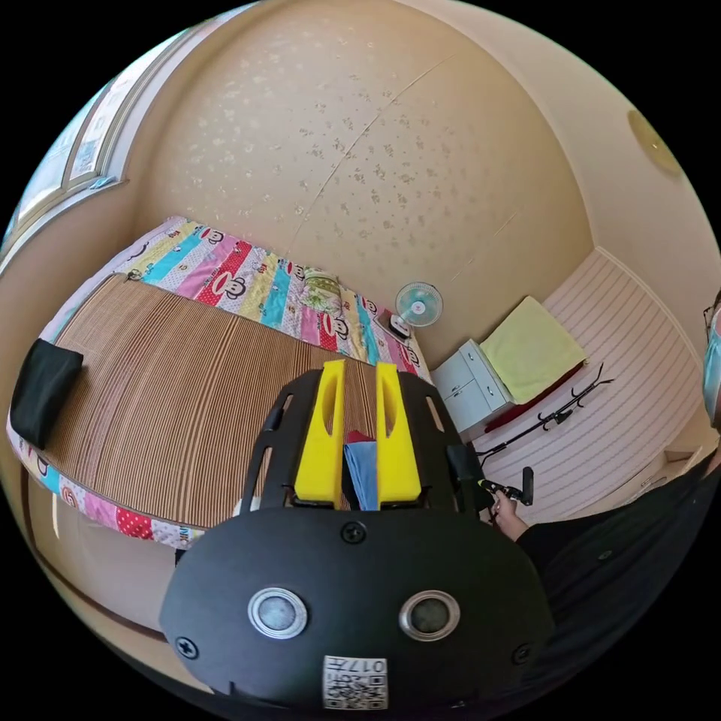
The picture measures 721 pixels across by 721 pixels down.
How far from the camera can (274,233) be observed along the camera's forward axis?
96.9cm

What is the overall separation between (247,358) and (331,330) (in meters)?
0.455

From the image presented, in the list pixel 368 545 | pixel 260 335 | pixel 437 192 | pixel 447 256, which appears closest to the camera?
pixel 368 545

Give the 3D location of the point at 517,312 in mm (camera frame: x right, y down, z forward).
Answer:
(1422, -510, 1635)

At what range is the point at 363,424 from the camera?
715mm

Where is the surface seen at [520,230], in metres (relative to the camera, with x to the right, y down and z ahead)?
(1.149, -1.019, 1.115)

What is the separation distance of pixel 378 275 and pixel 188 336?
112.7cm

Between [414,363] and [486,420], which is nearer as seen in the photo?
[414,363]

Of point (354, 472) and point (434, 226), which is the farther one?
point (434, 226)

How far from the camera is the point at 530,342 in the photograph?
1483 mm

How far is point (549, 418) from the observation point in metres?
1.266

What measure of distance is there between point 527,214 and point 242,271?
6.152 feet

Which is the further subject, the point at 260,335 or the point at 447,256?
the point at 447,256

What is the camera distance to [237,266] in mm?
793

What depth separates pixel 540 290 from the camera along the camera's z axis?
5.140ft

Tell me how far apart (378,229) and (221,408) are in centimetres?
117.5

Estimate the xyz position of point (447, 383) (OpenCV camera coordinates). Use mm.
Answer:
(784, 152, 1921)

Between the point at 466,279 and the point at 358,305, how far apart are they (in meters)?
0.855

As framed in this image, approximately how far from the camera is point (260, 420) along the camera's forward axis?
1.623ft

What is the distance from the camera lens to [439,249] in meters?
1.213

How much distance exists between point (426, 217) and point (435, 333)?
0.981 meters

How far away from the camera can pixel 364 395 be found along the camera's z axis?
0.814m

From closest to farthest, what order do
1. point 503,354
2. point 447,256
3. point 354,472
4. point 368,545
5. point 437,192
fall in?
1. point 368,545
2. point 354,472
3. point 437,192
4. point 447,256
5. point 503,354
